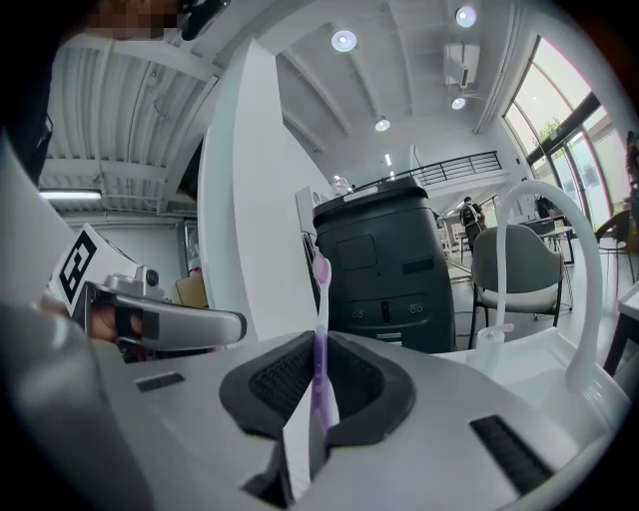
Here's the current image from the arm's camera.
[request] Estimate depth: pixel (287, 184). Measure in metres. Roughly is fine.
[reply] Close to 0.49 m.
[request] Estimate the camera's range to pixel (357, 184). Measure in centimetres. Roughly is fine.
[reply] Around 629 cm.
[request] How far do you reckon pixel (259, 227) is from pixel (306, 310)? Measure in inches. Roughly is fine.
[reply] 11 in
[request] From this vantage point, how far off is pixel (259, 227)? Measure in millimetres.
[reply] That's 357 mm.
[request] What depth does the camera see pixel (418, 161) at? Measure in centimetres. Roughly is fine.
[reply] About 467 cm from the camera.
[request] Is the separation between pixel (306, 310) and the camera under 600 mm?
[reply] Yes.
